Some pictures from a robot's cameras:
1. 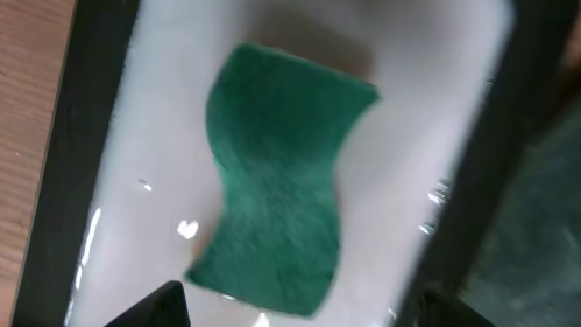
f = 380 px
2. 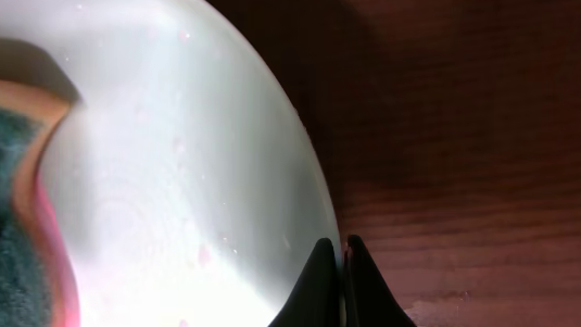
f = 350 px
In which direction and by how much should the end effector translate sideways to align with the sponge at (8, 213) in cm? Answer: left: 11.7
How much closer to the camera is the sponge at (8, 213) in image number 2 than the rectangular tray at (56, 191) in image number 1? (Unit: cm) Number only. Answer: 3.0
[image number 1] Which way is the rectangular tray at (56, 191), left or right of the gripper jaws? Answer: left
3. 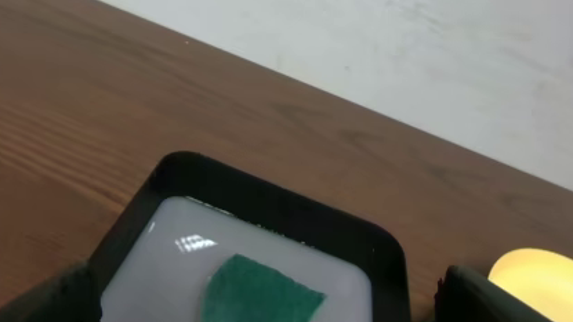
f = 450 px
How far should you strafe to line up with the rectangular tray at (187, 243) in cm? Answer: left: 5.7
